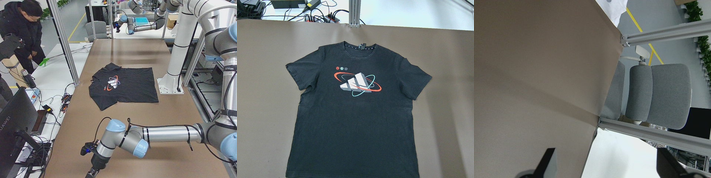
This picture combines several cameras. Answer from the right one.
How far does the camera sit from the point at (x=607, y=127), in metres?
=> 0.528 metres, roughly.
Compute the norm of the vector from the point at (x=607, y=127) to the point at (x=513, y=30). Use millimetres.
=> Estimated: 364 millimetres.
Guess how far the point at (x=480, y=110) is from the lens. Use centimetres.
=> Estimated at 29.5 centimetres.
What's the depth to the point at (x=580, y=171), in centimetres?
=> 49.5 centimetres or so.
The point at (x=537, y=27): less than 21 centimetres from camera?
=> No
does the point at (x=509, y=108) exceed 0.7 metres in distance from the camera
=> No
